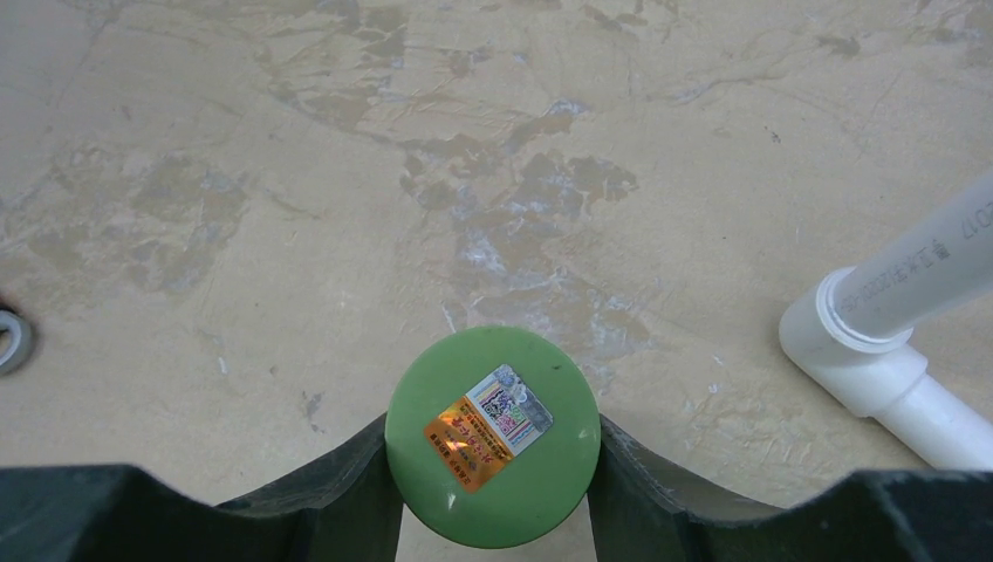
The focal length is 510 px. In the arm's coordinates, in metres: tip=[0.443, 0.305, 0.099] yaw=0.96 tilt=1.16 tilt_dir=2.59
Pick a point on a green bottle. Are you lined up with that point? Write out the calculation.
Green bottle: at (494, 436)
Spot straight below the gripper: (497, 412)
Error right in the picture ≈ 0.003 m
Error up in the picture ≈ -0.010 m
Picture right, in the arm's axes = (cos(yaw), sin(yaw)) = (cos(0.96), sin(0.96)) = (0.574, 0.819)
Picture up, in the arm's axes = (-sin(yaw), cos(yaw)) = (-0.819, 0.574)
Move = error right × picture right + error up × picture up = 0.003 × (0.574, 0.819) + (-0.010) × (-0.819, 0.574) = (0.010, -0.003) m
Goal = tip + move = (0.443, 0.305) + (0.010, -0.003) = (0.453, 0.302) m
Distance to move = √(0.010² + (-0.003)²) = 0.010 m
Lined up (within 0.02 m)? 0.010 < 0.02, so yes
